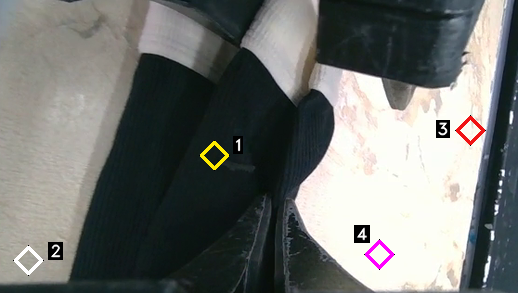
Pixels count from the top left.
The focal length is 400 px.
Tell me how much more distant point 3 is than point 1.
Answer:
12.0 cm
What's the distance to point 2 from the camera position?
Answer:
15.1 cm
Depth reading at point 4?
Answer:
22.9 cm
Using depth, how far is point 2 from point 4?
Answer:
17.3 cm
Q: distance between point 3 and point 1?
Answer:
20.4 cm
